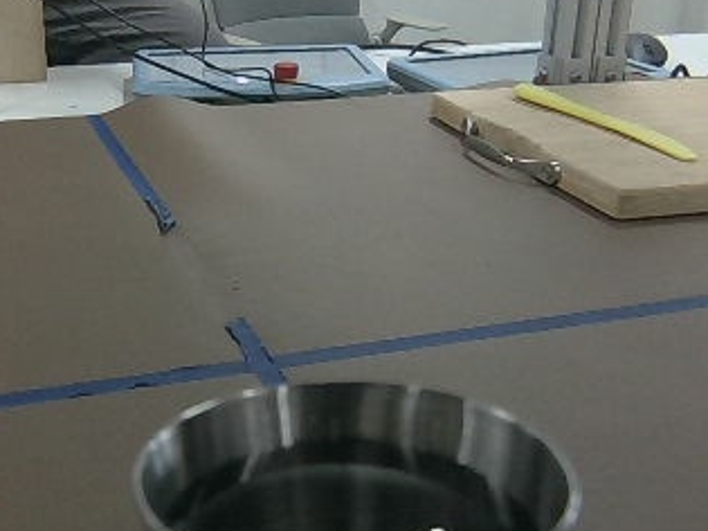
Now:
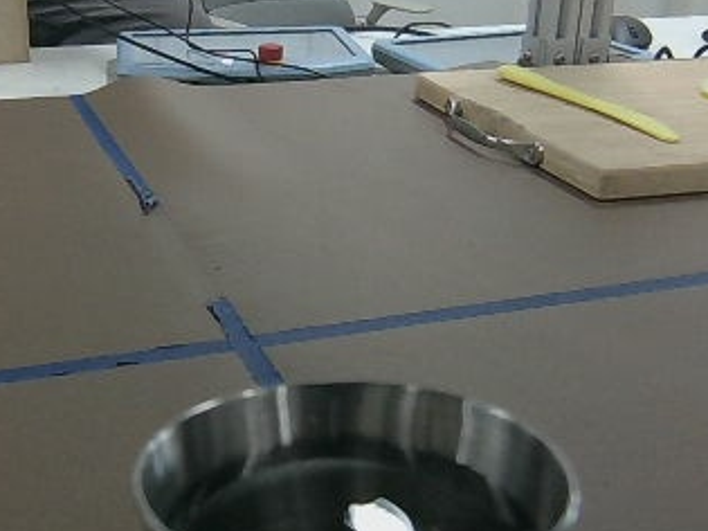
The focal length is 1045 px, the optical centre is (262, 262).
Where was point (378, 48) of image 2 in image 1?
[393, 66]
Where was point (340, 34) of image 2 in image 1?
[355, 53]
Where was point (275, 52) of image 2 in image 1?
[290, 71]
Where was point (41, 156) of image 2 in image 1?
[59, 176]
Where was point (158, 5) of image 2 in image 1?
[173, 24]
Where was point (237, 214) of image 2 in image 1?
[253, 234]
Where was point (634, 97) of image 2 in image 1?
[651, 116]
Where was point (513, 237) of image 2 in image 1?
[530, 257]
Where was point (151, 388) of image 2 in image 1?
[169, 409]
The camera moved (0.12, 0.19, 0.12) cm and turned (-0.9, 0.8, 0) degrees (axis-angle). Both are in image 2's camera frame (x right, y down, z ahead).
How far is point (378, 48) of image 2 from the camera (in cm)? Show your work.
In image 1: (393, 66)
Lens distortion: small
Without the rotation = (393, 66) rotated by (0.9, -0.8, 0) degrees = (379, 49)
Parallax in x = 379 − 378 = 1 px, too small to triangulate
Depth ≈ 130.6 cm
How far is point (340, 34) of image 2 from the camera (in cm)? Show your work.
In image 1: (355, 53)
Lens distortion: small
Without the rotation = (355, 53) rotated by (0.9, -0.8, 0) degrees = (341, 36)
Parallax in y = 36 − 34 = 2 px, too small to triangulate
Depth ≈ 134.3 cm
